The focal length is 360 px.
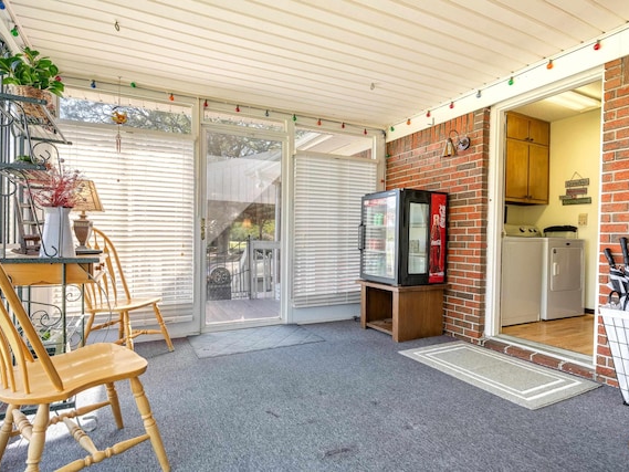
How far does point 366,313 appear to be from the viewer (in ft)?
12.8

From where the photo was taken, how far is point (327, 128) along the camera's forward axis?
4.24 m

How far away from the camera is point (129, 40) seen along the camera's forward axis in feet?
8.43

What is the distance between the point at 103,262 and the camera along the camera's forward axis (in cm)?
289

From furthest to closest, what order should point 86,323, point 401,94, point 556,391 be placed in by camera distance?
point 401,94 → point 86,323 → point 556,391

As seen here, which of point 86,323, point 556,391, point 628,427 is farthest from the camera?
point 86,323

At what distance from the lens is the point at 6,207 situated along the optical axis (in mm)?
2093

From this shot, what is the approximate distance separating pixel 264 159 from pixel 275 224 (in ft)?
2.37

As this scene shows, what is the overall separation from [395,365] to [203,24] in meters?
2.76

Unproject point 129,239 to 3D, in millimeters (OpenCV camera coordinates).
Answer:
(-1656, 30, 3258)

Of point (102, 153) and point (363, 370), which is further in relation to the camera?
point (102, 153)

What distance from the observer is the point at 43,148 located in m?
3.01

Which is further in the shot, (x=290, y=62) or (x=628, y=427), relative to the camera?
(x=290, y=62)

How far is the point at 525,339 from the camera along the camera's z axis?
129 inches

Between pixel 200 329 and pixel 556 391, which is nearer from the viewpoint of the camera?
pixel 556 391

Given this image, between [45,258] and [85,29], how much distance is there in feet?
5.63

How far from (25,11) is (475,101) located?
3.50m

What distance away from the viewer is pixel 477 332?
3363 millimetres

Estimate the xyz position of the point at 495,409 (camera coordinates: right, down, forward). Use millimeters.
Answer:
(1041, 997, 2082)

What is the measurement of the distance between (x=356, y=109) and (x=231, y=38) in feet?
5.80

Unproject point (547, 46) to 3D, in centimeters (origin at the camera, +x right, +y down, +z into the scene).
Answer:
(170, -138, 264)

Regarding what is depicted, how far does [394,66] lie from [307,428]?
106 inches

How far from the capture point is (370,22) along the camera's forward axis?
2357 mm
